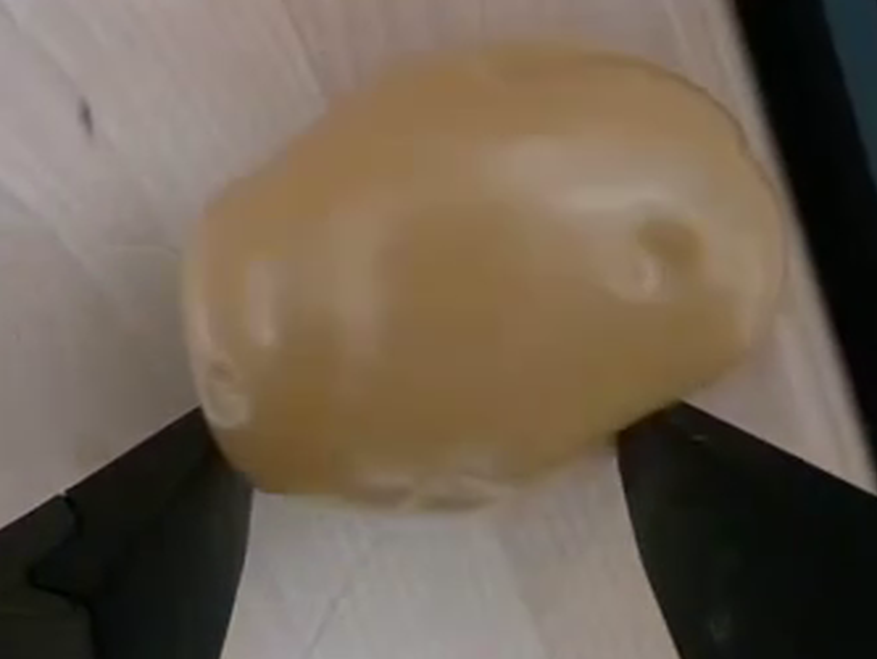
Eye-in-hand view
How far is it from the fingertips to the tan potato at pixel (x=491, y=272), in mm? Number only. 34
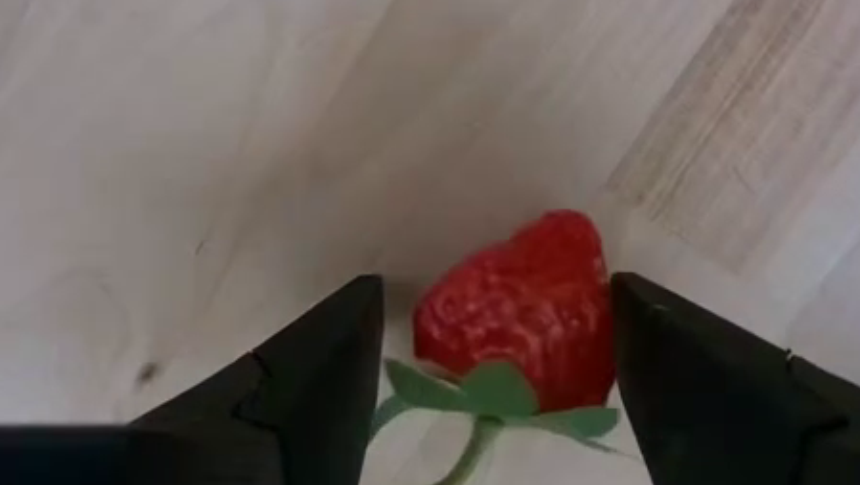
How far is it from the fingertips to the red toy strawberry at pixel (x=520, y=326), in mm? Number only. 20
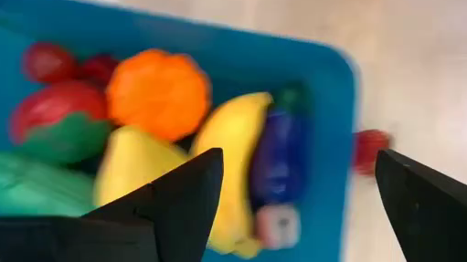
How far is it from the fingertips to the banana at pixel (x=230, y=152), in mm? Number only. 61
